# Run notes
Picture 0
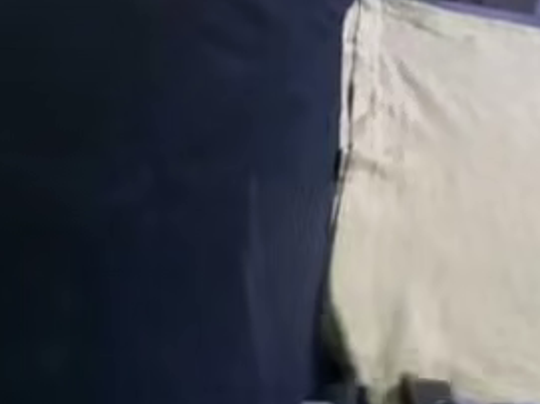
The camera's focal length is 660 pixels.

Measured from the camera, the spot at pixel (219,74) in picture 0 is 459 mm away.
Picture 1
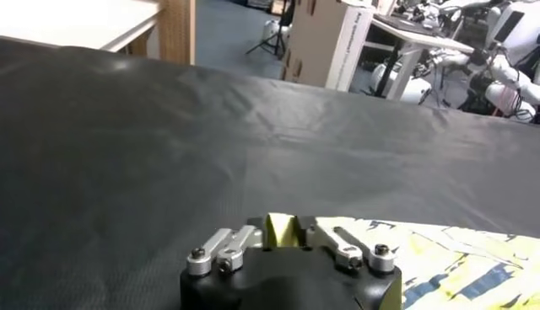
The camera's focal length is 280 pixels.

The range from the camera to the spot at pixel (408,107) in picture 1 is 522 mm.
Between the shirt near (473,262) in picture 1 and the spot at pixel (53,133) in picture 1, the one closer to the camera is the shirt near (473,262) in picture 1.
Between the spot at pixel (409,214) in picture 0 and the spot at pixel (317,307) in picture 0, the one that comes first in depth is the spot at pixel (317,307) in picture 0.
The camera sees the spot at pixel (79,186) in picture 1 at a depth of 236 mm.
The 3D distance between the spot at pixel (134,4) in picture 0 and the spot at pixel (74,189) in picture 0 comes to 269 mm.
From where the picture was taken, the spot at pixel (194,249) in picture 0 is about 303 mm away.
